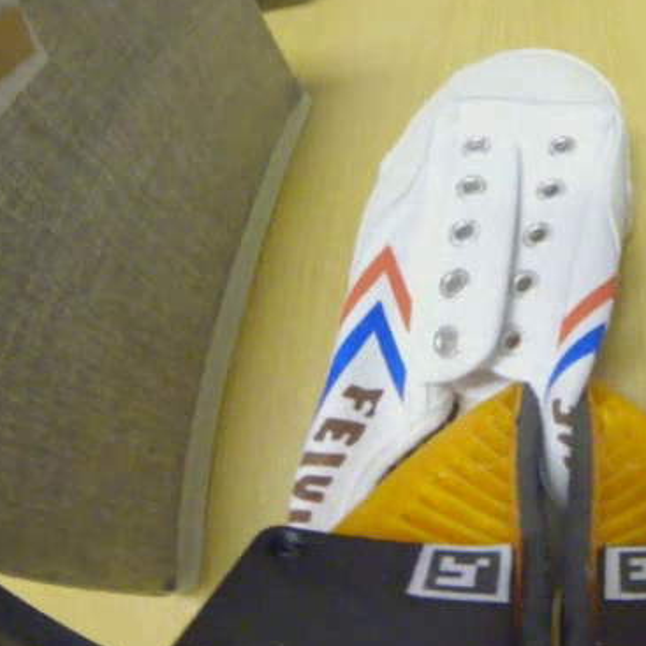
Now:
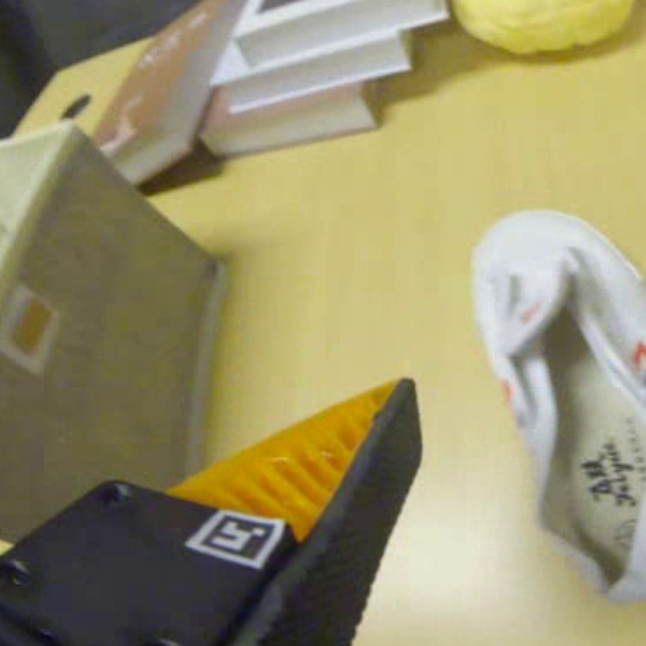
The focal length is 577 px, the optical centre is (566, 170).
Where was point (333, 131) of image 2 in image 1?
out of view
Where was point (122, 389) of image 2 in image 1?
[117, 227]
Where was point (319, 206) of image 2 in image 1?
[458, 38]
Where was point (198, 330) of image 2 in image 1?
[256, 172]
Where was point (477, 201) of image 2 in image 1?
out of view
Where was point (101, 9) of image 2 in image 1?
out of view
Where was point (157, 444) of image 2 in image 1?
[156, 340]
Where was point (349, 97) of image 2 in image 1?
out of view
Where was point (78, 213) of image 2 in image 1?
out of view
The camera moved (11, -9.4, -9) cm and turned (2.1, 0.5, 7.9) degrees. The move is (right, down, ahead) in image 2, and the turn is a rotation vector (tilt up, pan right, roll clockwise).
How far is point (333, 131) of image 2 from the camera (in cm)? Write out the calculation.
Same point in image 1: out of view, so can't triangulate
Depth by eye ≈ 45.1 cm
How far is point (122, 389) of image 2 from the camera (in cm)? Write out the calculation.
Same point in image 1: (117, 227)
Lens distortion: too large to triangulate
Depth by eye ≈ 22.1 cm
